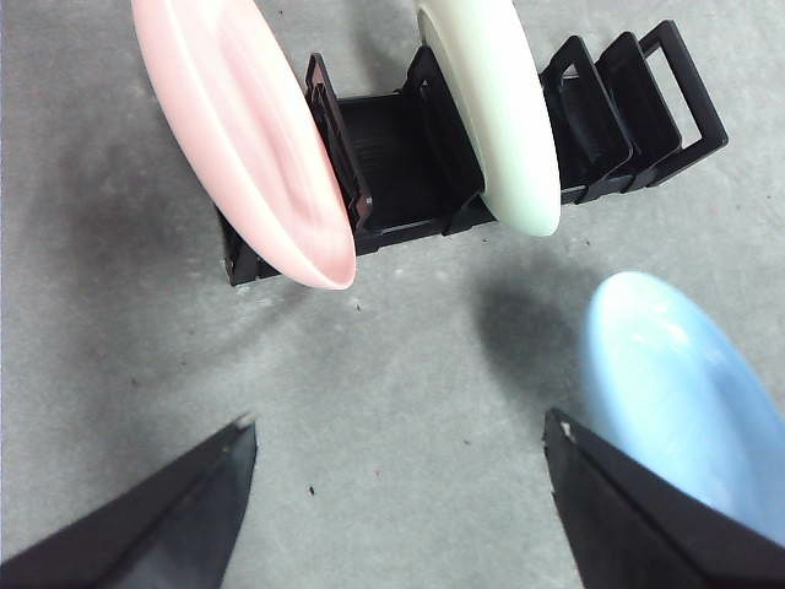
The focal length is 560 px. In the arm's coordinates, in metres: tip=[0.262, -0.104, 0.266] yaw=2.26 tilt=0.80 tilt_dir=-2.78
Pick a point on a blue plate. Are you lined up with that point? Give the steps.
Blue plate: at (680, 381)
Where the gripper would land, going straight down: (280, 490)
Error right in the picture ~ 0.263 m
Error up in the picture ~ 0.071 m
Picture right, in the arm's axes = (cos(yaw), sin(yaw)) = (cos(2.26), sin(2.26)) = (-0.636, 0.772)
Picture up, in the arm's axes = (-sin(yaw), cos(yaw)) = (-0.772, -0.636)
Move = error right * picture right + error up * picture up = 0.263 * (-0.636, 0.772) + 0.071 * (-0.772, -0.636) = (-0.222, 0.158) m
Goal = tip + move = (0.262, -0.104) + (-0.222, 0.158) = (0.040, 0.054) m
Length of the move = sqrt((-0.222)**2 + 0.158**2) = 0.272 m
Lined up (within 0.02 m)? 0.272 >= 0.02, so no
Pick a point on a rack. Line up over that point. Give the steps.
Rack: at (405, 160)
Where the gripper would land, going straight down: (280, 490)
Error right in the picture ~ 0.074 m
Error up in the picture ~ 0.237 m
Picture right, in the arm's axes = (cos(yaw), sin(yaw)) = (cos(2.26), sin(2.26)) = (-0.636, 0.772)
Picture up, in the arm's axes = (-sin(yaw), cos(yaw)) = (-0.772, -0.636)
Move = error right * picture right + error up * picture up = 0.074 * (-0.636, 0.772) + 0.237 * (-0.772, -0.636) = (-0.230, -0.094) m
Goal = tip + move = (0.262, -0.104) + (-0.230, -0.094) = (0.032, -0.198) m
Length of the move = sqrt((-0.230)**2 + (-0.094)**2) = 0.248 m
Lined up before the move (within 0.02 m)? 0.248 >= 0.02, so no
